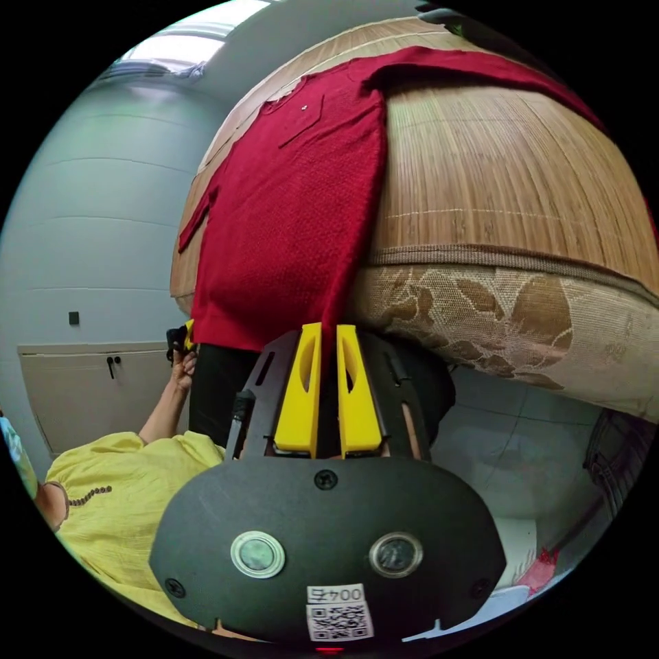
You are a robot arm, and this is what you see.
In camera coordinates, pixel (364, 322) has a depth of 0.206 m.
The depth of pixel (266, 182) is 0.279 m.
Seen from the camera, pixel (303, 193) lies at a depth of 0.219 m.
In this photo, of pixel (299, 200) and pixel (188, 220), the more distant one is pixel (188, 220).
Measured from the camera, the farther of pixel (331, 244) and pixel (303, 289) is pixel (303, 289).
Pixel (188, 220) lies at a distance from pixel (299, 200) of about 0.938 m.
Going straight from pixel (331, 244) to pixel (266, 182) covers 0.239 m.
